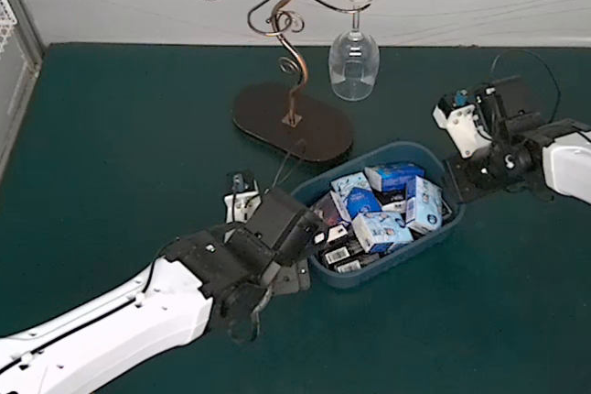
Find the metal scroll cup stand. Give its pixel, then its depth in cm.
(295, 118), 111.1 cm
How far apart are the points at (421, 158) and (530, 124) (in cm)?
24.7
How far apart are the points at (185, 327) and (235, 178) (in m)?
0.22
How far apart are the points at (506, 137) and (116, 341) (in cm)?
48.9
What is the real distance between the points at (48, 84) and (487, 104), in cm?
80.2
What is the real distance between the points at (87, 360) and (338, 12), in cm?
49.4
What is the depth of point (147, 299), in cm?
53.8
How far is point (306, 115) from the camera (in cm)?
112.0
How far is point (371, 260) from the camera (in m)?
0.91
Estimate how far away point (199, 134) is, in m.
1.16
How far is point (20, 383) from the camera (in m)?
0.45
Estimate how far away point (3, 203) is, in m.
1.03
